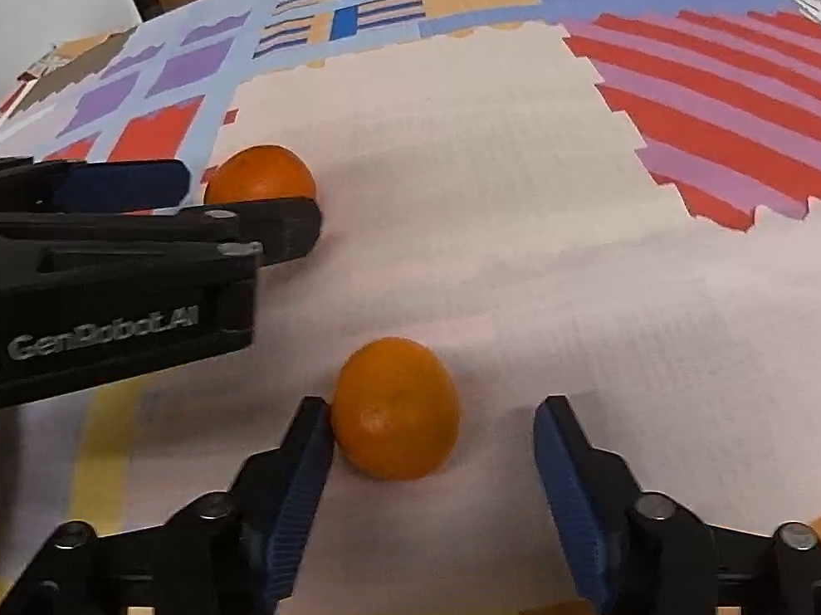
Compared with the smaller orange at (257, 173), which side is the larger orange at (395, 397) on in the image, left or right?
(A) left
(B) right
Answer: B
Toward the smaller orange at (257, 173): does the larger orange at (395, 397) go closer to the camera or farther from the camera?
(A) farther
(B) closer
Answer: A
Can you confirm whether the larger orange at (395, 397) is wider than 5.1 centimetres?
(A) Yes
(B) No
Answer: B
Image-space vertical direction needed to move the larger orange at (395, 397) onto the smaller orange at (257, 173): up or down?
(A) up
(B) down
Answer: A
